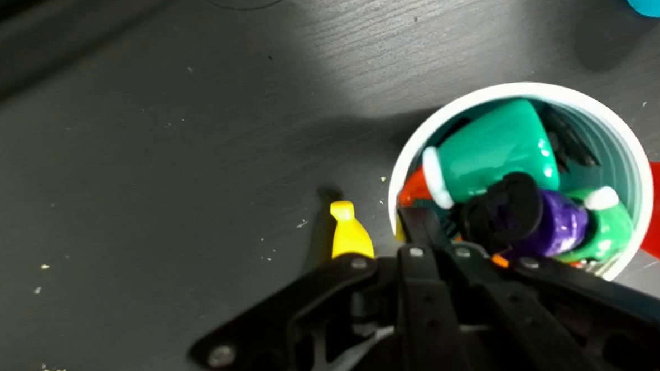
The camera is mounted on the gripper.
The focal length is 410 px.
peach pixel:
Can't see any peach
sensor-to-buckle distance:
No buckle in view
